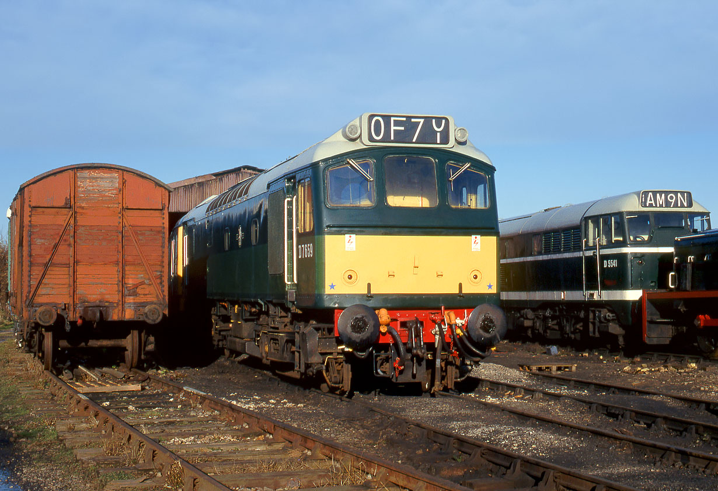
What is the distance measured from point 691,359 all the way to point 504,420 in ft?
26.9

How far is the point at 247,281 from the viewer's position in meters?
13.1

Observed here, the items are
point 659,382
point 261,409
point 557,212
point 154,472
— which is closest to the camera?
point 154,472

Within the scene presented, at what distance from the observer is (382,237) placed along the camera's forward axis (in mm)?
10008

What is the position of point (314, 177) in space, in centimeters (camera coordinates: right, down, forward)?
(-60, -91, 1011)

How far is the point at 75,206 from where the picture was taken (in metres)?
13.4

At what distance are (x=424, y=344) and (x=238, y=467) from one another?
3830mm

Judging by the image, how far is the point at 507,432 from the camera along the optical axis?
8.48 meters

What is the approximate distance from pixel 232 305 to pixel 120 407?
4.66 metres

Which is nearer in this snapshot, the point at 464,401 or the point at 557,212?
the point at 464,401

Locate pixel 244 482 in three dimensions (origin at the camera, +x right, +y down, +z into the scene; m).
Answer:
(-0.93, 1.93, 6.14)

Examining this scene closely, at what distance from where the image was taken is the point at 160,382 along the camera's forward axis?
41.6 feet

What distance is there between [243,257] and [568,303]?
9.23 meters

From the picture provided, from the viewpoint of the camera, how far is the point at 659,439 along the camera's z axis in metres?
8.25

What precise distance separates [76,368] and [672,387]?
10.9m

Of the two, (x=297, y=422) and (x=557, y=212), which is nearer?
(x=297, y=422)

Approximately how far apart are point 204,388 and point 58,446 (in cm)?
464

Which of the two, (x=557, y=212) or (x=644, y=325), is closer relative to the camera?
(x=644, y=325)

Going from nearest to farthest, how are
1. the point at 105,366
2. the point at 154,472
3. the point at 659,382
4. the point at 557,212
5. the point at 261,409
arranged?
the point at 154,472
the point at 261,409
the point at 659,382
the point at 105,366
the point at 557,212

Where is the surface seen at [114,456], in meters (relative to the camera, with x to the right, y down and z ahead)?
(-2.34, 2.02, 7.23)

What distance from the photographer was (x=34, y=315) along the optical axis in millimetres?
12828

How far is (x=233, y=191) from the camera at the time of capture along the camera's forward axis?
596 inches

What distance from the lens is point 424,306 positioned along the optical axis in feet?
33.2
